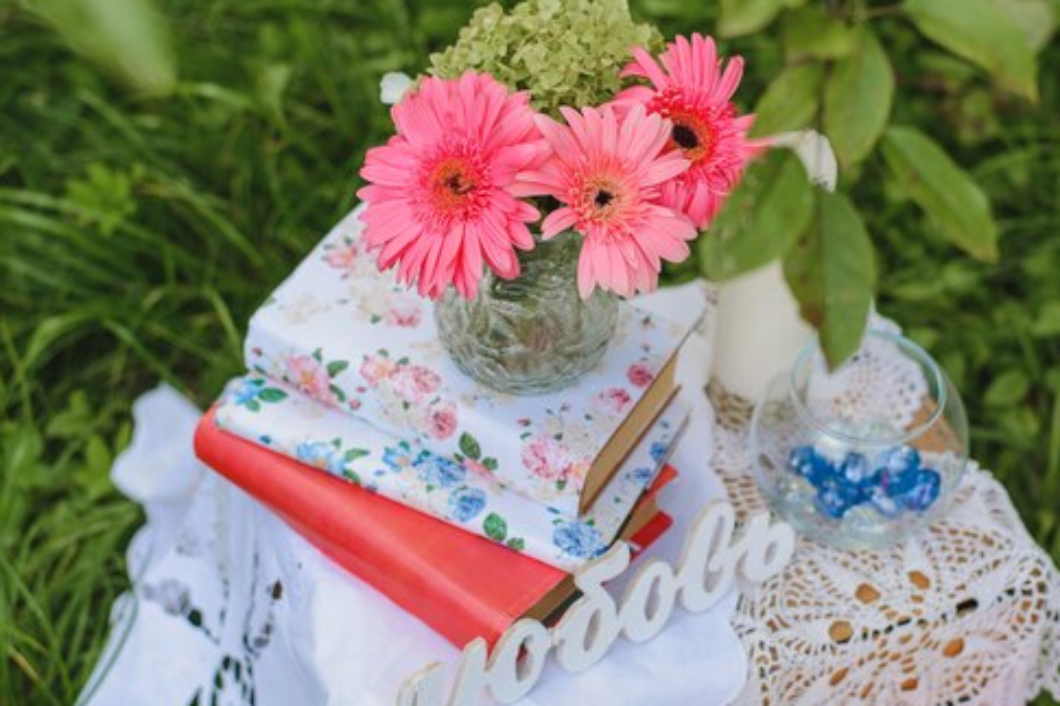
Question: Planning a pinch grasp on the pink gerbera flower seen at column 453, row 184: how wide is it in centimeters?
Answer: 9.3

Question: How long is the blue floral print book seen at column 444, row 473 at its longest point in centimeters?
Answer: 19.8

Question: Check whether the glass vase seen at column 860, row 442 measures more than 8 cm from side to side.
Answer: Yes

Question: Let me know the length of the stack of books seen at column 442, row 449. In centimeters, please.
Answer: 21.5

